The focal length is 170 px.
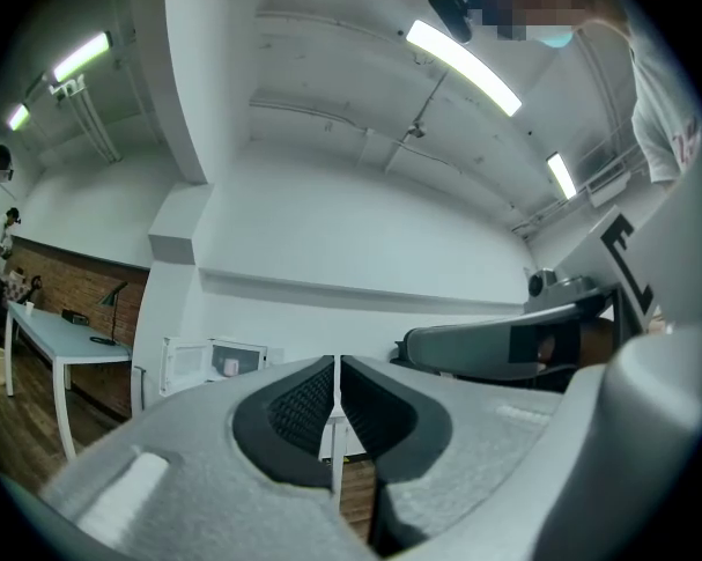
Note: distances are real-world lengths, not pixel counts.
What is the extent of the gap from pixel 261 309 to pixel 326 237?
30.93 inches

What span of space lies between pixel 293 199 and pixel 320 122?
0.98 meters

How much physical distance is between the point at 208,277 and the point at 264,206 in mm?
757

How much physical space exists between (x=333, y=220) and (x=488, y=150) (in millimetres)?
2454

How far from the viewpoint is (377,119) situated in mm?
1500

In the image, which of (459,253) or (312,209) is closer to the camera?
(312,209)

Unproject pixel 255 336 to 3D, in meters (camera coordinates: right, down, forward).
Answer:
(-0.712, 0.423, 1.174)

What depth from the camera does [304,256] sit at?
1.32 metres

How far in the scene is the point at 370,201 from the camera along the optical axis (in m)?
1.75

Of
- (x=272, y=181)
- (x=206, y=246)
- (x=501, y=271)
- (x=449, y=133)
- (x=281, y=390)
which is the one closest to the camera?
(x=281, y=390)

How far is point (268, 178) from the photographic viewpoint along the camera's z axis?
4.703 feet

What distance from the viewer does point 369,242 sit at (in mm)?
1570

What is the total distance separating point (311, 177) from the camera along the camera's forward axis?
160.4 cm

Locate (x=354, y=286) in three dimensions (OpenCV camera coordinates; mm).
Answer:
(28, 46, 1382)

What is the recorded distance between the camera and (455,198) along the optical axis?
96.25 inches

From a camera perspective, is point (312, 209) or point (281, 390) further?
point (312, 209)

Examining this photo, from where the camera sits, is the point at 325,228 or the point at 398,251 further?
the point at 398,251

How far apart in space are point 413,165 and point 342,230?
1.47 meters

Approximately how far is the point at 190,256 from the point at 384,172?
226.4 cm

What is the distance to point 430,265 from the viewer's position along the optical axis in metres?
1.75

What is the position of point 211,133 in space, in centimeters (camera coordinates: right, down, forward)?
(-104.2, -109.3, 81.9)

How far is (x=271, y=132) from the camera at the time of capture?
1495 mm

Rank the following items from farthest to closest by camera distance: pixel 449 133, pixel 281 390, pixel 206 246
pixel 449 133, pixel 206 246, pixel 281 390
